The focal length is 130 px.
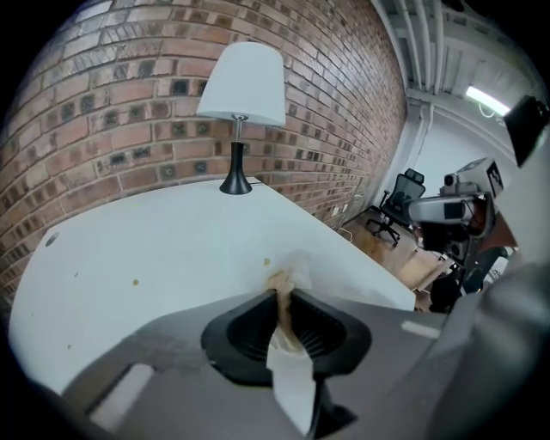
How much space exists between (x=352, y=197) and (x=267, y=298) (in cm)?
115.1

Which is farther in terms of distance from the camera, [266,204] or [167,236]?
[266,204]

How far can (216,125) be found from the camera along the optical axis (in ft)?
1.033

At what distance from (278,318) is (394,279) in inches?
9.64

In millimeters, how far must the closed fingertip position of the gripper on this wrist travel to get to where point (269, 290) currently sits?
17

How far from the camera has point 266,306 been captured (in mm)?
88

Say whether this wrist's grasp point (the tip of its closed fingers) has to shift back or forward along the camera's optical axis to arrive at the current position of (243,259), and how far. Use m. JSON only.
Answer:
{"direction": "forward", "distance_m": 0.073}

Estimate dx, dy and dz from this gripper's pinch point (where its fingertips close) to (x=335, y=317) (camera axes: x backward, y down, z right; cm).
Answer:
(5.4, -0.5, 2.2)

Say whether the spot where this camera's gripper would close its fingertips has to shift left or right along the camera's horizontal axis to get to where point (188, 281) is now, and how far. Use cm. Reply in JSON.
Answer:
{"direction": "left", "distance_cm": 12.2}

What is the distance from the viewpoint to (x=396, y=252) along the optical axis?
5.293 feet

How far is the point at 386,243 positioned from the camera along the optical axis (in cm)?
174.1

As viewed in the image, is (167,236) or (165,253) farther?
(167,236)

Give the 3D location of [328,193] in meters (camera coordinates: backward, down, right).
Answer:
(-0.970, -0.245, 0.392)

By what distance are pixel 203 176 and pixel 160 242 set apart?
29.1 centimetres

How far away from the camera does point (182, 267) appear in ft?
0.489

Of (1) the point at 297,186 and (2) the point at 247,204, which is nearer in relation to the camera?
(2) the point at 247,204

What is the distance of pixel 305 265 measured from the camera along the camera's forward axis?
19.5 cm

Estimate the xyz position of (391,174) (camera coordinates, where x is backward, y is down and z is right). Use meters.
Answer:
(-2.123, -1.053, 2.363)

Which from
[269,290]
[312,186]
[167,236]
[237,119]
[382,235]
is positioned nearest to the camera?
[269,290]

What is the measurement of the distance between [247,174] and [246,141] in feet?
0.416

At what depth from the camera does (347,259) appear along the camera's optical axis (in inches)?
8.69

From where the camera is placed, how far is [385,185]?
7.505 feet

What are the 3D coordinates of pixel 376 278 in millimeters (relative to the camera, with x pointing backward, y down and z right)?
(-191, 96, 176)

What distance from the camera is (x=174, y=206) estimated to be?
0.827 ft

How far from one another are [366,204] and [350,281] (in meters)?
2.502

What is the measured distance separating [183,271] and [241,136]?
0.434m

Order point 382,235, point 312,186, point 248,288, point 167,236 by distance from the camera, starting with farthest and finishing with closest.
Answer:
point 382,235, point 312,186, point 167,236, point 248,288
